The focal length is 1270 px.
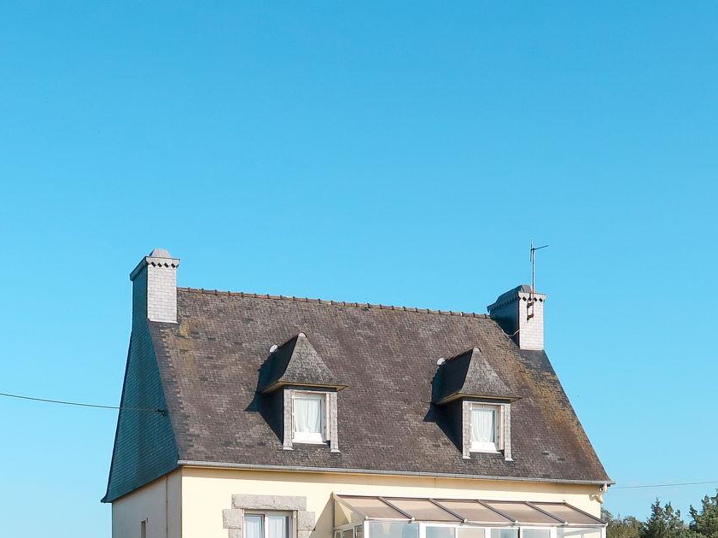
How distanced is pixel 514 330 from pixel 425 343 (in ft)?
8.48

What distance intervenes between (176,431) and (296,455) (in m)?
2.55

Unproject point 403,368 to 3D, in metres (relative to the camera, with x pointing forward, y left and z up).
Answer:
(29.51, -1.04, -2.32)

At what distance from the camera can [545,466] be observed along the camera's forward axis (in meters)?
28.3

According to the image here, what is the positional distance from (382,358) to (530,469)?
14.1 ft

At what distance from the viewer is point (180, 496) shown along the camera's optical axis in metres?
25.4

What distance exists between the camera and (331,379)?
89.1ft

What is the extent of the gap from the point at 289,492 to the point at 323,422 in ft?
5.86

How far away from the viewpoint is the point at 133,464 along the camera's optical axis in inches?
1161

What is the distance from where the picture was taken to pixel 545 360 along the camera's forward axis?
31219mm

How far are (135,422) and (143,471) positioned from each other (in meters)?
1.58

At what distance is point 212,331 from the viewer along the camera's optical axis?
28362mm

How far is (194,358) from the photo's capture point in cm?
2759

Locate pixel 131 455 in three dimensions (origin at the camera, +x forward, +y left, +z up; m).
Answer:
(29.73, 5.24, -4.35)

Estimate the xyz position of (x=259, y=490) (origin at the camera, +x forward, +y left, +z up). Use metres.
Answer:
(25.96, 2.02, -4.54)

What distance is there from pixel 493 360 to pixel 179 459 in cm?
868

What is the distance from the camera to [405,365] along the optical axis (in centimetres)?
2964

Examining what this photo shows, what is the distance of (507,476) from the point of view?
91.1 feet
